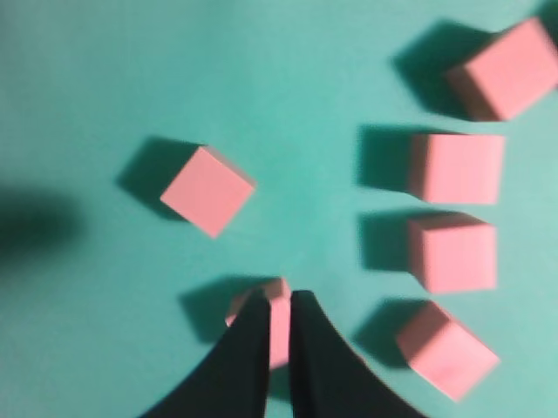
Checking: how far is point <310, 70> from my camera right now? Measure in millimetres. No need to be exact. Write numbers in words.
two hundred nine millimetres
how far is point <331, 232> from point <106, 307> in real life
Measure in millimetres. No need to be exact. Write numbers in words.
one hundred twenty-seven millimetres
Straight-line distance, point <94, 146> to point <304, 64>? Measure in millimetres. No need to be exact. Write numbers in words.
one hundred thirteen millimetres
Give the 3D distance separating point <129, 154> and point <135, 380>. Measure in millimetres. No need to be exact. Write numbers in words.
one hundred twenty-five millimetres
